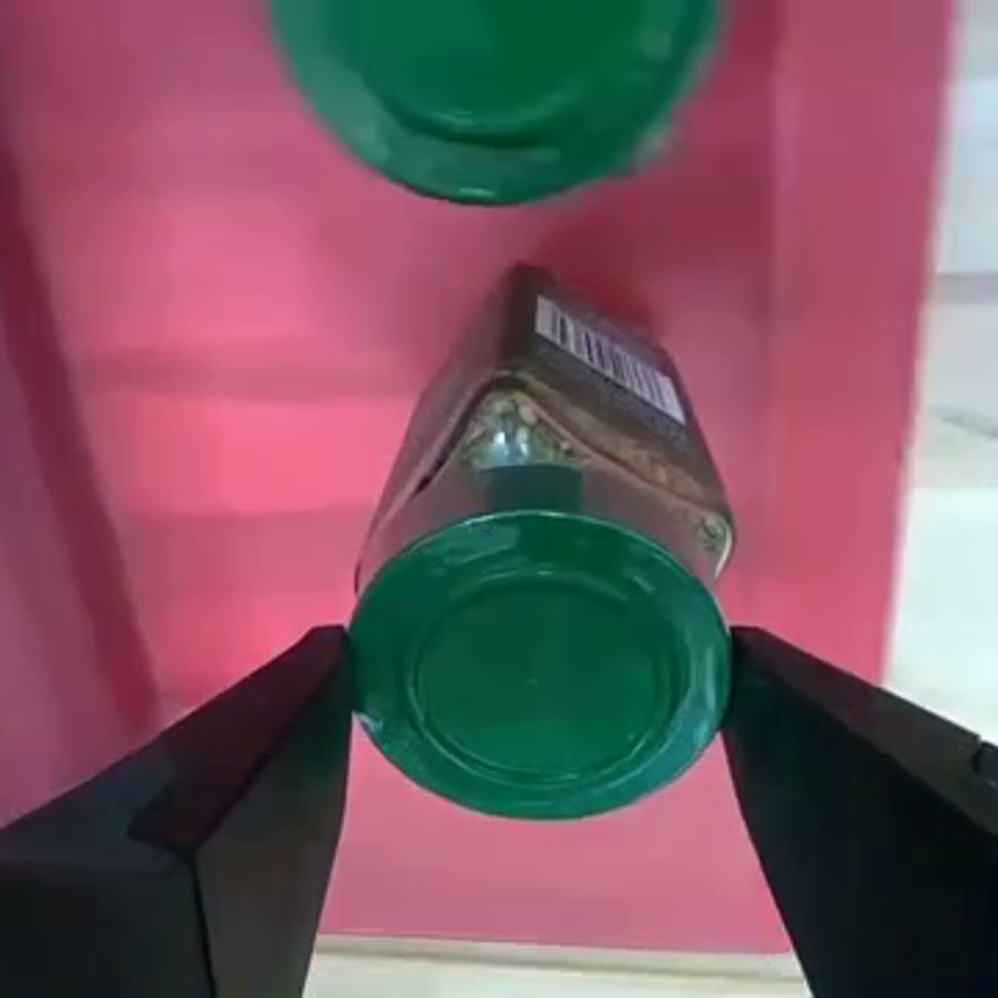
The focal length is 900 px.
Query: Determine where the green-lidded jar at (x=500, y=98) lies with respect to the gripper's fingertips, reporting x, y, z in meters with camera axes x right, y down, z forward.
Result: (-0.006, -0.058, -0.024)
